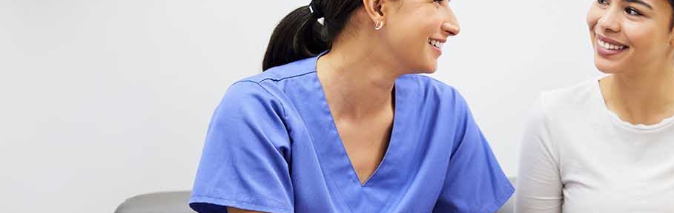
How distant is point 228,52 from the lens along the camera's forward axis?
2502 mm

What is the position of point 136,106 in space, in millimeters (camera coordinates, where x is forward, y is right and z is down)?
(2512, -492, 0)

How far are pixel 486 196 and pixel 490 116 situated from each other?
68 cm

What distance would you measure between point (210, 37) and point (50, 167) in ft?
1.68

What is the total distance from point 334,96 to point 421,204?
0.76 feet

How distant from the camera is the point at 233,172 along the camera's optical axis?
1.57 metres

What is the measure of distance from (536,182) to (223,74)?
918 mm

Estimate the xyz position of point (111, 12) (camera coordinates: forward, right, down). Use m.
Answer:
(2.49, -0.55, -0.23)

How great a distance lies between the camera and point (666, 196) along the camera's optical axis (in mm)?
1799

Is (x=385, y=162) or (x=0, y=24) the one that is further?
(x=0, y=24)

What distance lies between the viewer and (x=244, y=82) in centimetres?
166

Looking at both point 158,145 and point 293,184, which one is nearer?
point 293,184

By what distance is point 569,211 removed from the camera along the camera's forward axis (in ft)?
6.05

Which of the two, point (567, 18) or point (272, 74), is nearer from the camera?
point (272, 74)

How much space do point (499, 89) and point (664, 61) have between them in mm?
675

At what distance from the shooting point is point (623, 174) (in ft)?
5.98

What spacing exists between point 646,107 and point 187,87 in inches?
43.8

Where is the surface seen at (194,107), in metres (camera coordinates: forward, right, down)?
(2.51, -0.35, 0.00)

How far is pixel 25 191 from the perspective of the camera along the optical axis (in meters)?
2.52

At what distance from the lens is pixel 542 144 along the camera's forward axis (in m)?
1.87

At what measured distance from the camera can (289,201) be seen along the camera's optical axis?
1.60 meters
